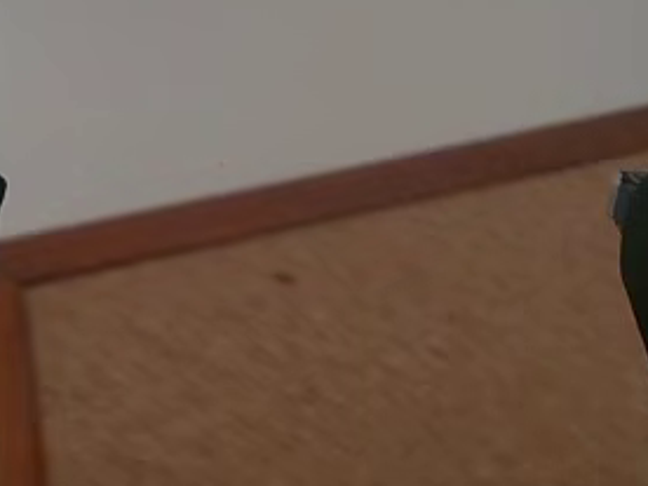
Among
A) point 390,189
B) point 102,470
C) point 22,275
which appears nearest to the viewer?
point 102,470

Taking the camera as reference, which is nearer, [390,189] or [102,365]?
[102,365]

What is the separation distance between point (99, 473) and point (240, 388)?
36mm

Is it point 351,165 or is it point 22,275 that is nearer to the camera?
point 22,275

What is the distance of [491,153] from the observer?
274 mm

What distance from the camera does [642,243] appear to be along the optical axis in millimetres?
97

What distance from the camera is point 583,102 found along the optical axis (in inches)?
11.99

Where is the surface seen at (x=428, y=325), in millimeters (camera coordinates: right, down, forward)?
(24, 19, 228)

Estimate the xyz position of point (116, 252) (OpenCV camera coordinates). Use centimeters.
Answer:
(-5.5, 0.3, 24.1)

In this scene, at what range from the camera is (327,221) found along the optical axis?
0.254 m

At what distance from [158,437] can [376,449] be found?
0.046 metres

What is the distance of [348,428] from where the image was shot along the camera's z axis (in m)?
0.207

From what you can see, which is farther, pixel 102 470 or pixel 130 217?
pixel 130 217

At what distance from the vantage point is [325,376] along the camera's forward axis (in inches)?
8.51

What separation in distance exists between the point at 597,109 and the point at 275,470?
6.62 inches

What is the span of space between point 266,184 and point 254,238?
0.021 m

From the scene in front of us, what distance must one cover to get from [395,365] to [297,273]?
1.44 inches

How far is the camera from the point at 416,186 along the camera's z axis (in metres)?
0.264

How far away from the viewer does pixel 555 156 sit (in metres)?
0.274

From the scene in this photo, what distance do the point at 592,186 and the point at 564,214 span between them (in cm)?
1.5

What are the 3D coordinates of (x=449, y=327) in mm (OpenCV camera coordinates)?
(29, 20, 228)

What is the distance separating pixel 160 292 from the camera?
0.765 feet

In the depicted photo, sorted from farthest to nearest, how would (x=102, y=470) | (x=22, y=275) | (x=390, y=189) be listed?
(x=390, y=189), (x=22, y=275), (x=102, y=470)
